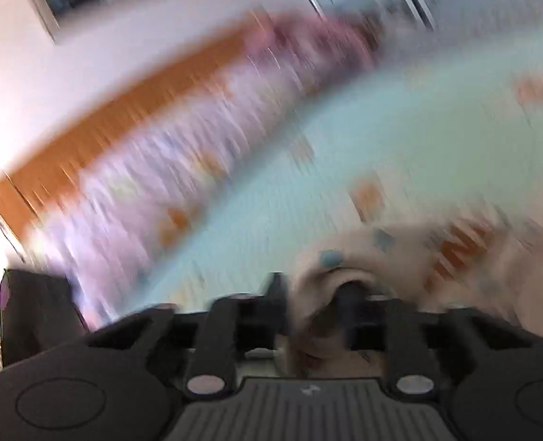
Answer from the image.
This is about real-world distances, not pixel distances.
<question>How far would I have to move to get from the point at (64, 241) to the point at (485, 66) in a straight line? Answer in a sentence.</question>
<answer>The straight-line distance between the point at (64, 241) and the point at (485, 66) is 1009 millimetres.</answer>
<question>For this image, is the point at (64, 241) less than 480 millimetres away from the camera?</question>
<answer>no</answer>
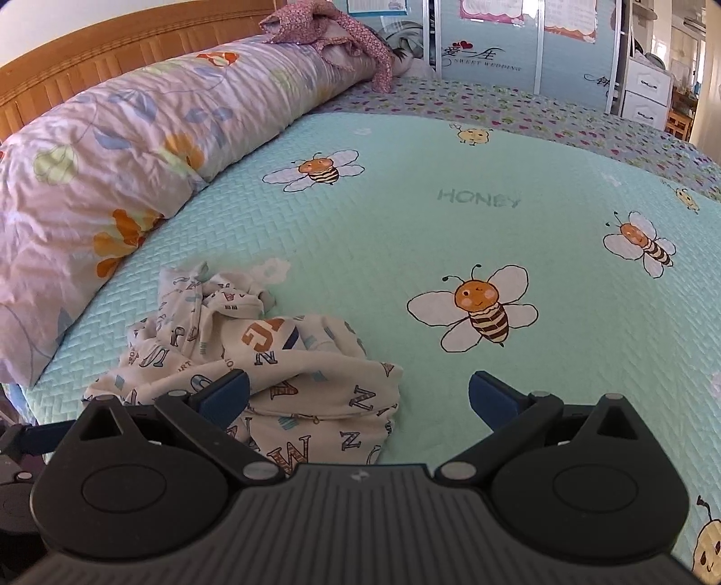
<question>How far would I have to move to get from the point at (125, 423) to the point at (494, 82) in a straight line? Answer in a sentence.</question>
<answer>The straight-line distance between the point at (125, 423) and the point at (494, 82) is 2388 millimetres.</answer>
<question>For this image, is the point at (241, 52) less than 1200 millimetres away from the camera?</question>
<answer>yes</answer>
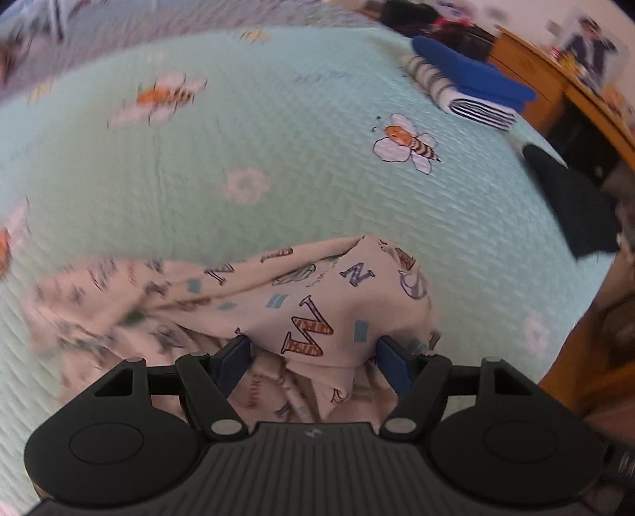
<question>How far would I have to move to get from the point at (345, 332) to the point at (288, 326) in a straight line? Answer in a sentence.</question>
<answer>The straight-line distance between the point at (345, 332) and the point at (288, 326) is 28 millimetres.</answer>
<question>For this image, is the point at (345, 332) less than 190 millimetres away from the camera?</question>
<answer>yes</answer>
